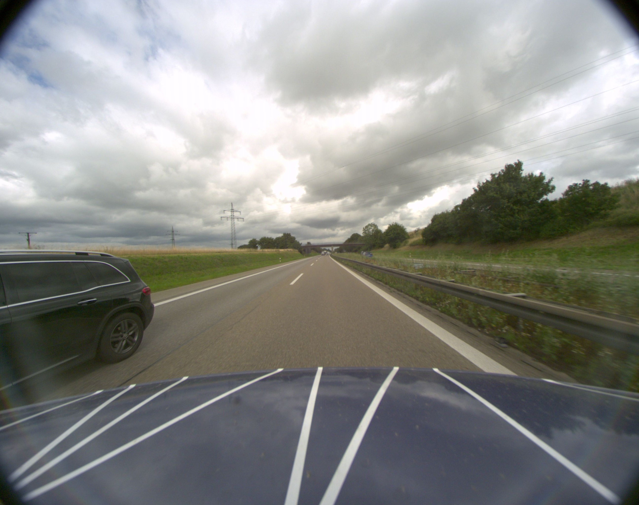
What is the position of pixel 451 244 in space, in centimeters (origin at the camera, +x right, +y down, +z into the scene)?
(2208, -173, 3805)

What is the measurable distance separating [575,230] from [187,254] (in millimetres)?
36529

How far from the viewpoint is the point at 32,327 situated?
2384 mm

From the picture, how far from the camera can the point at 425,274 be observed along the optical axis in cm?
945

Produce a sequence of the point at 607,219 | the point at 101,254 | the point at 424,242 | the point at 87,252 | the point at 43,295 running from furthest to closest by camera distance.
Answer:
the point at 424,242, the point at 607,219, the point at 101,254, the point at 87,252, the point at 43,295

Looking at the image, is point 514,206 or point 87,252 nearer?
point 87,252

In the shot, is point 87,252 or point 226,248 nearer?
point 87,252

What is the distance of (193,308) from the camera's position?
24.0 feet

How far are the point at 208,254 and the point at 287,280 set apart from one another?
15.0 meters

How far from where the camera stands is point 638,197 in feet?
65.1

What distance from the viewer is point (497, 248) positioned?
1046 inches

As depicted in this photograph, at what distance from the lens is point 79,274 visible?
10.1 feet

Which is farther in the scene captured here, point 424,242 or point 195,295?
point 424,242

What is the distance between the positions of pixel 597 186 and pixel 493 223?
25.9 ft

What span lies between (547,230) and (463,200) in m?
12.1

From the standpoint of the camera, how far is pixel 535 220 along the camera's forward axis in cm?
2318

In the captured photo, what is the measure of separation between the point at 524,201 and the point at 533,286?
81.9 ft

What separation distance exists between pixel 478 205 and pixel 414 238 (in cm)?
3055

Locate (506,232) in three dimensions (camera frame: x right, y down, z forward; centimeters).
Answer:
(2025, -240, 2445)

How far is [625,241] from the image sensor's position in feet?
50.7

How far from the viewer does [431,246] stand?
4450cm

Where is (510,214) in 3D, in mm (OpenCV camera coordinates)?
(21002, -4427, 24769)

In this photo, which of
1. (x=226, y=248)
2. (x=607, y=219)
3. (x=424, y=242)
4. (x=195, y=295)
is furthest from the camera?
(x=424, y=242)
